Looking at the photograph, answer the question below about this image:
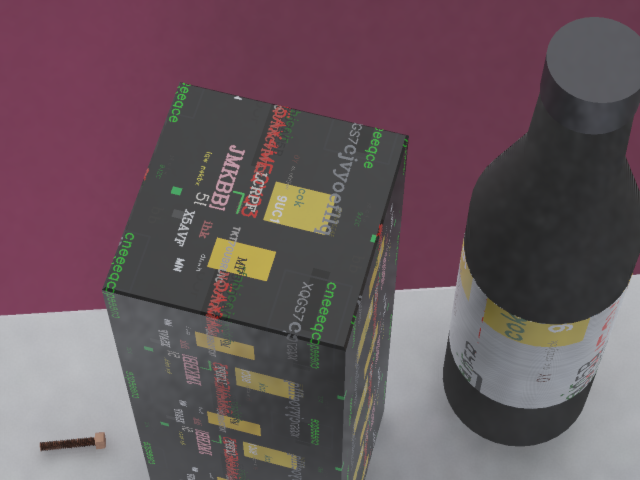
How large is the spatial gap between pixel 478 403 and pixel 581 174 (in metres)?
0.163

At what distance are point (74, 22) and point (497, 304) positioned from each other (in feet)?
4.201

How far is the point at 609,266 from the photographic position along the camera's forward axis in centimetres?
55.1

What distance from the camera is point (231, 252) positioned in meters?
0.477

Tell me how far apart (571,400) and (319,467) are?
0.138 meters

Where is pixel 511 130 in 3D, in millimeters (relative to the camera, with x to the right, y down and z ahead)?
(197, -112, 1727)

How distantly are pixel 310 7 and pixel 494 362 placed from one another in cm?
122.3

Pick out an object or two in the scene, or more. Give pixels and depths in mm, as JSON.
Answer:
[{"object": "bottle", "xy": [549, 246], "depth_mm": 541}]

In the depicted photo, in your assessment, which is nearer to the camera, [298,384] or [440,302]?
[298,384]

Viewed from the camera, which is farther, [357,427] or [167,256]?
[357,427]

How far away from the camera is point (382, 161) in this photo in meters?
0.491

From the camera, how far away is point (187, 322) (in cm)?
47.5

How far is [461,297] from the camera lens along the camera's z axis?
60.9cm

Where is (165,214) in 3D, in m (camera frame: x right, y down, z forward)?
(-0.044, -0.007, 0.482)

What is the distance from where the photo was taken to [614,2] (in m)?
1.804

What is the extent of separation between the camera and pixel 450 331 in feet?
2.128

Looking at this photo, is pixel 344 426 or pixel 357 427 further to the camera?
pixel 357 427

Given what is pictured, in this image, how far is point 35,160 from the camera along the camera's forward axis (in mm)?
1710
